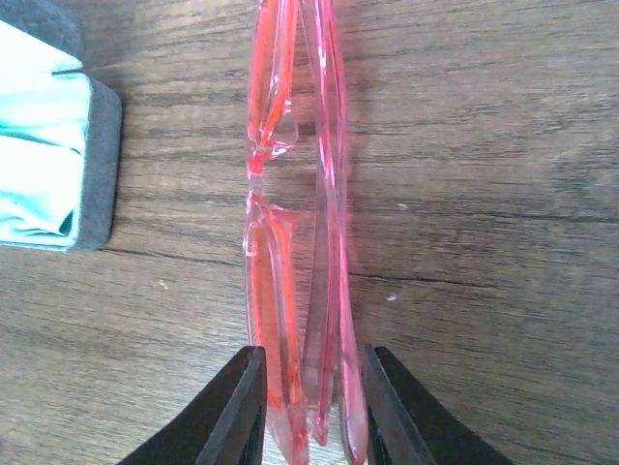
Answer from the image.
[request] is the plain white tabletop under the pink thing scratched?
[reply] The tabletop isn't plain white, it's a brownish-grey wood grain.
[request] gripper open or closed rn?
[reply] open, fingers apart
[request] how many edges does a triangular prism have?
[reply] A triangular prism has 9 edges.
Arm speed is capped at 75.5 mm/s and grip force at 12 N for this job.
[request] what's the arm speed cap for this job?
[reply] The arm speed cap is 75.5 mm/s.
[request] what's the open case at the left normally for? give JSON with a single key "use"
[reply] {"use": "storing and protecting items"}
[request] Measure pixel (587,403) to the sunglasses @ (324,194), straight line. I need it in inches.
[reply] 3.6
